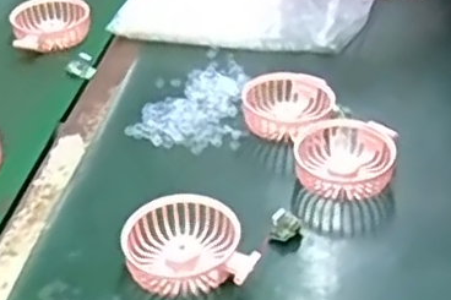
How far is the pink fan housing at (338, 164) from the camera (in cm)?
69.8
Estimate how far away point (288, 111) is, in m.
0.751
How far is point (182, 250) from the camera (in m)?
0.588
